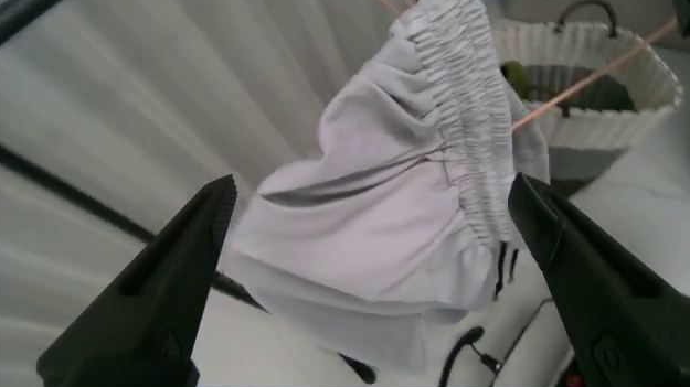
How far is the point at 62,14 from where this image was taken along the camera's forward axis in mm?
828

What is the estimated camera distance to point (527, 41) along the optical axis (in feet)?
3.53

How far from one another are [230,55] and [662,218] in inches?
57.17

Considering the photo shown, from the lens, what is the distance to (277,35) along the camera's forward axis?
3.993ft

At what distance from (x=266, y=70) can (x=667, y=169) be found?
1384 mm

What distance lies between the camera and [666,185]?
113.1 centimetres

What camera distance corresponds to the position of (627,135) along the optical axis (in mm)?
876

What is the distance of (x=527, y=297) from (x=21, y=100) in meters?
1.49

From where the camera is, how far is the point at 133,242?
1257 millimetres

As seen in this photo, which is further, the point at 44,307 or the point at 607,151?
the point at 44,307

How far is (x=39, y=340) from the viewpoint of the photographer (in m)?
1.19

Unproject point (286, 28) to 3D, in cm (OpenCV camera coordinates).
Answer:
(-20.1, -57.2, 123.3)

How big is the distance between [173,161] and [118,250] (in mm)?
376

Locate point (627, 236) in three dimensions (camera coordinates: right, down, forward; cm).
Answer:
(86.9, 13.3, 109.4)

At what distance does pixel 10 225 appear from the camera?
1.00 meters

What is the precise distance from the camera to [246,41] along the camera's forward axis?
1.19 metres

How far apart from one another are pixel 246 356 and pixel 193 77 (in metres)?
0.98

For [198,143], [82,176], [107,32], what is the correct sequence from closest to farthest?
[107,32] → [82,176] → [198,143]

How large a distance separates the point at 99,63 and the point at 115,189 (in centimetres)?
41.5

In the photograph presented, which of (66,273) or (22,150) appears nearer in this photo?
(22,150)

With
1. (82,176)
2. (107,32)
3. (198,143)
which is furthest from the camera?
(198,143)

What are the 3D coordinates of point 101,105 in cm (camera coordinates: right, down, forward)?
(-68.9, -25.0, 100.2)

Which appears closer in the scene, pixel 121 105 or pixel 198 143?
pixel 121 105
